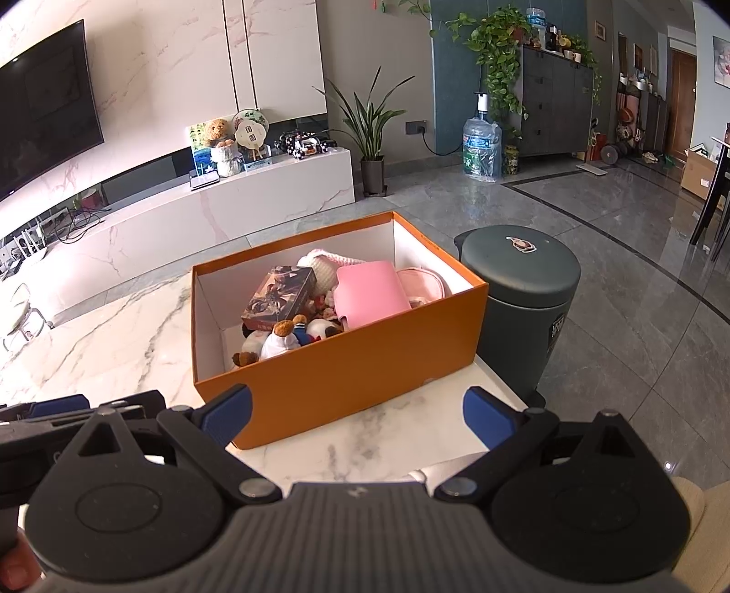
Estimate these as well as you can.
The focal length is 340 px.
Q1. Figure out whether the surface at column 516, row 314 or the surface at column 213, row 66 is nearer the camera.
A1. the surface at column 516, row 314

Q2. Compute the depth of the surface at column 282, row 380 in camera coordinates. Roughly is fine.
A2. 29cm

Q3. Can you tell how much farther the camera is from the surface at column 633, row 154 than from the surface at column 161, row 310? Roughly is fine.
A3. 265cm

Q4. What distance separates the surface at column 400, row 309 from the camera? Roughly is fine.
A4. 37cm

